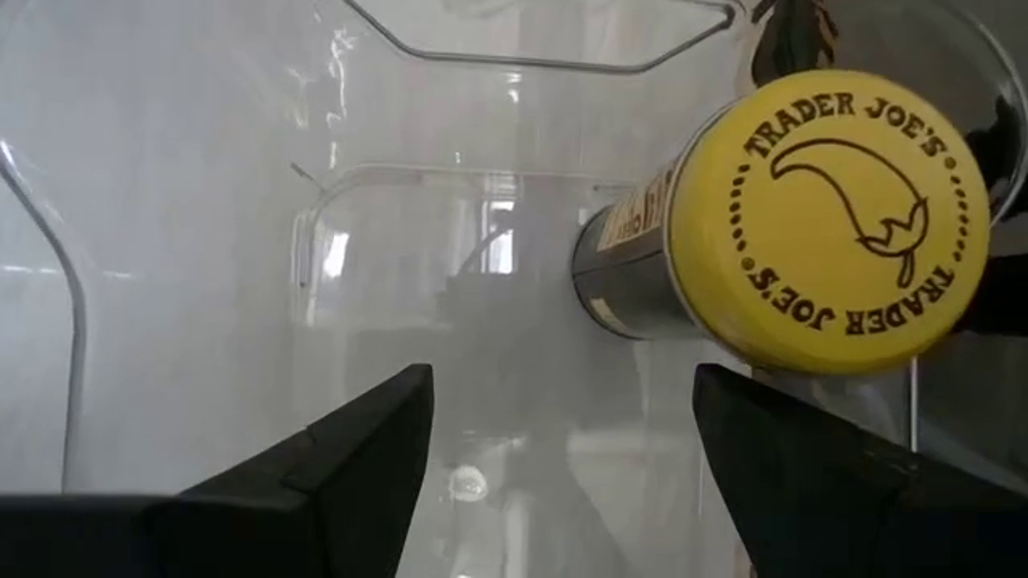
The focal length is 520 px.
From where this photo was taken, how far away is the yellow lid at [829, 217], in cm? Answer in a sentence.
Relative to the camera, the yellow lid at [829, 217] sits at a depth of 7.4 cm.
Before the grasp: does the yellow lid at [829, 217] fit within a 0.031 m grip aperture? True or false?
False
